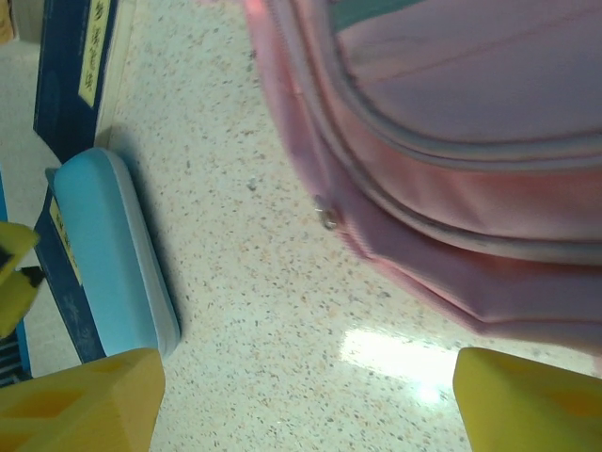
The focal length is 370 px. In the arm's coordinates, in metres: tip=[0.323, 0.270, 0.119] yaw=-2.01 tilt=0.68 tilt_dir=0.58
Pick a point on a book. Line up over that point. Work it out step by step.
Book: pixel (87, 33)
Where the gripper would land: (430, 276)
Error right in the picture: about -0.283 m
Error up in the picture: about 0.174 m
Picture right, in the arm's axes = (cos(yaw), sin(yaw)) = (cos(-2.01), sin(-2.01)) = (-0.425, -0.905)
Picture up, in the arm's axes = (-sin(yaw), cos(yaw)) = (0.905, -0.425)
Move = error right * picture right + error up * picture up = -0.283 * (-0.425, -0.905) + 0.174 * (0.905, -0.425) = (0.278, 0.182) m
Goal = tip + move = (0.323, 0.270) + (0.278, 0.182) = (0.601, 0.452) m
Distance to move = sqrt(0.278^2 + 0.182^2) = 0.332 m
Lined up before moving (within 0.02 m)? 0.332 >= 0.02, so no
